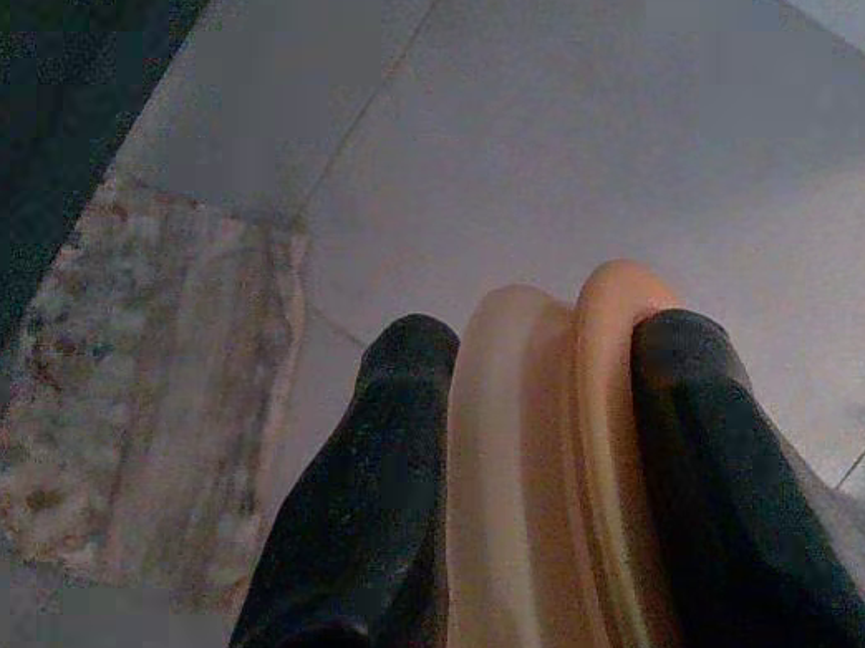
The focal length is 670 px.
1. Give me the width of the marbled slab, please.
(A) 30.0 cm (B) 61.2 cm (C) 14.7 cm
A
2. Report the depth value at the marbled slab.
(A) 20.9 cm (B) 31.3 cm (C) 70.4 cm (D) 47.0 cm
C
